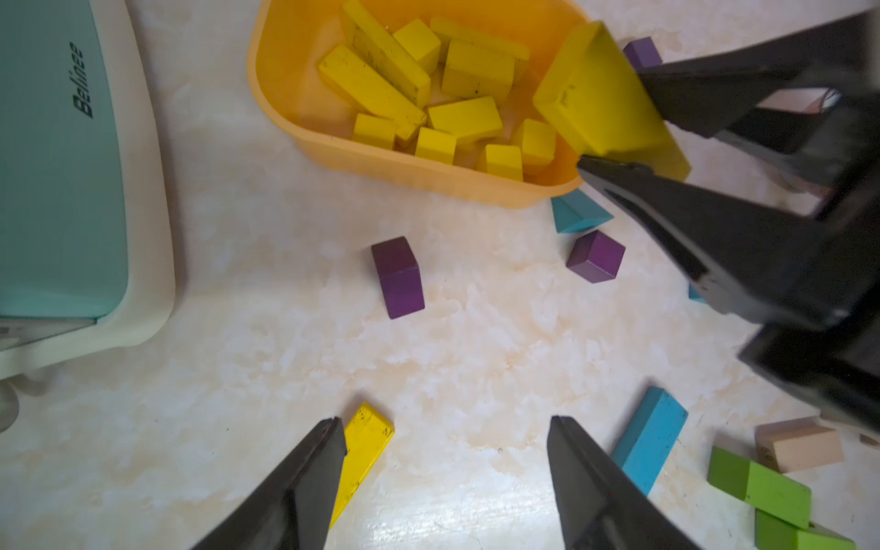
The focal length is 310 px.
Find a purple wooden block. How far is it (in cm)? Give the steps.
Location: (392, 253)
Edge pixels: (390, 240), (409, 313)
Size in pixels = sqrt((409 - 390)^2 + (313 - 240)^2) = 75 px
Real size ≈ 5.6 cm
Distance = focal length * real size / size in pixels = 310 * 5.6 / 75 = 23.1 cm
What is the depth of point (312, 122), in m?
0.253
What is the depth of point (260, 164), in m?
0.242
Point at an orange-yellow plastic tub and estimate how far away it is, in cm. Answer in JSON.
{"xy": [298, 31], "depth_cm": 23.5}
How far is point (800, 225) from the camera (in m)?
0.076
